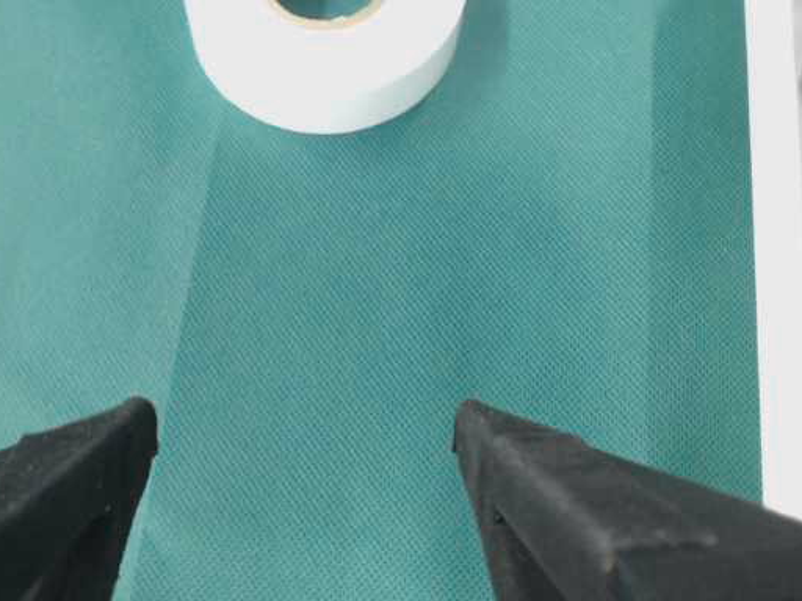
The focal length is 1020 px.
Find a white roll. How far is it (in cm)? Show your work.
Location: (346, 74)
Opposite edges: (202, 67), (447, 67)
Span in the image = 447 - 202 = 245 px
Physical span ≈ 6.6 cm
Depth = focal length · physical span / span in the image = 1020 · 6.6 / 245 = 27.5 cm
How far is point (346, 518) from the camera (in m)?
0.245
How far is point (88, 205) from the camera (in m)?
0.273
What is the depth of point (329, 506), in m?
0.247
